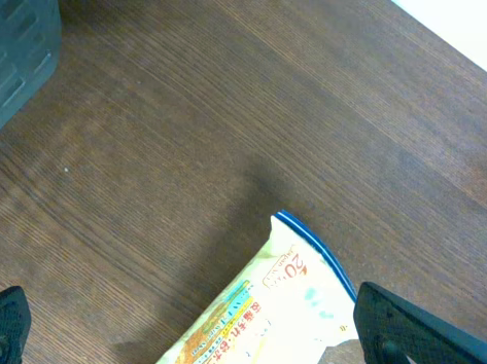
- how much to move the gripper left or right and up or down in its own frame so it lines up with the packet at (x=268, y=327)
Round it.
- 2 in right / 6 in down
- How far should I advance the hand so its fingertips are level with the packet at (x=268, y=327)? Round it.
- 5 in
